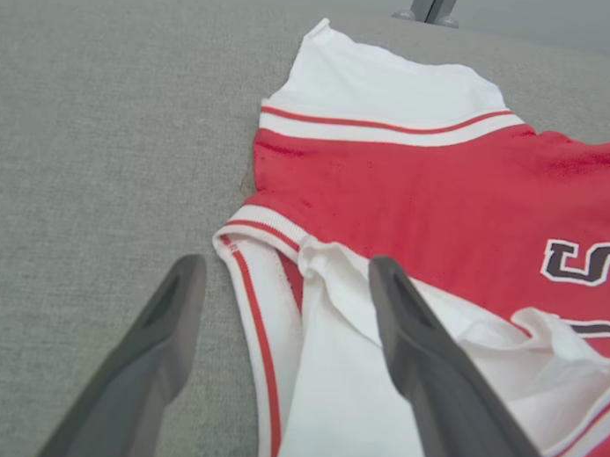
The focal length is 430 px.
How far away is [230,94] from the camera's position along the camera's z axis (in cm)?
25.9

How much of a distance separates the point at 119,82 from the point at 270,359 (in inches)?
7.41

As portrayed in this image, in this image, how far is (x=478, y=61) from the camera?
0.332 metres

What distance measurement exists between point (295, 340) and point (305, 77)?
0.573 feet

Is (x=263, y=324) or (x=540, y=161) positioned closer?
(x=263, y=324)

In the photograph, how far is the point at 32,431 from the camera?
0.141m

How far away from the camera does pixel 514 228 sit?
0.217 metres

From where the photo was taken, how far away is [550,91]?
1.054ft

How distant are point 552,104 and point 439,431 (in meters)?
0.315

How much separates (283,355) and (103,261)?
0.085 metres

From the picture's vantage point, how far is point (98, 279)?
0.174 metres

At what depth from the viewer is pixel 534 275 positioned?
0.203 m

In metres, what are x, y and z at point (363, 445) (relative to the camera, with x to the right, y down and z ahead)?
(0.020, 0.071, 0.140)

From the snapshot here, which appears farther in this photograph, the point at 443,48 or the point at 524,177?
the point at 443,48

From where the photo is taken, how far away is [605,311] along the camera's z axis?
0.197m

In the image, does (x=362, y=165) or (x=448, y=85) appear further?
(x=448, y=85)

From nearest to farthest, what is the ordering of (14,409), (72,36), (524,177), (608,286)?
(14,409) → (608,286) → (524,177) → (72,36)

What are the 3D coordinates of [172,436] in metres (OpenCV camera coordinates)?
(-0.046, 0.073, 0.148)

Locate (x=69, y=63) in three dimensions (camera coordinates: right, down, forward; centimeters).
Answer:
(-14.0, -9.9, 25.6)

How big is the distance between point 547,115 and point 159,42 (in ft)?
0.882

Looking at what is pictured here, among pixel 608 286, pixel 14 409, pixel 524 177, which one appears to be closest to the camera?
pixel 14 409

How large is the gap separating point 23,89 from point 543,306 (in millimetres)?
291

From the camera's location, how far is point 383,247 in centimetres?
19.8
